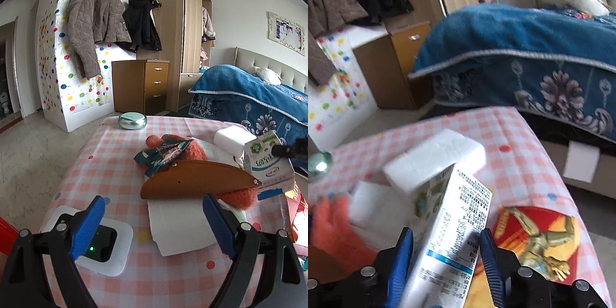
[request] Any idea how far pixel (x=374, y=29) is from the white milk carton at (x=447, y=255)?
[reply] 1.773 meters
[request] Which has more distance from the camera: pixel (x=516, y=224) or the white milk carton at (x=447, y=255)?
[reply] Pixel (x=516, y=224)
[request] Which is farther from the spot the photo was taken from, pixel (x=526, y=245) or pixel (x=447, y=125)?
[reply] Pixel (x=447, y=125)
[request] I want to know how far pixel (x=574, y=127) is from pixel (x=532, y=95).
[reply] 0.118 meters
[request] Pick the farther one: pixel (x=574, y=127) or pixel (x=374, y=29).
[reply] Pixel (x=374, y=29)
